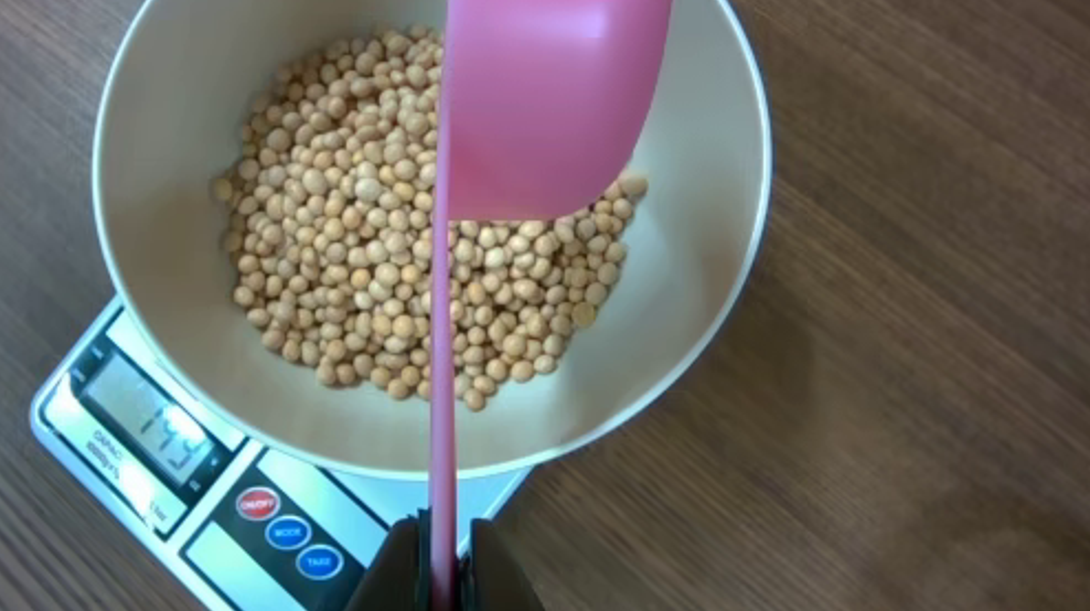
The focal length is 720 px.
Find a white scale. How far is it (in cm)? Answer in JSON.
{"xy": [261, 526], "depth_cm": 23.9}
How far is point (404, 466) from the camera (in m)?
0.162
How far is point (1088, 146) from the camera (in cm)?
27.4
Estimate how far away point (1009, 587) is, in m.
0.240
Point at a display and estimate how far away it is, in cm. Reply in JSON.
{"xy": [162, 429], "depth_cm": 24.8}
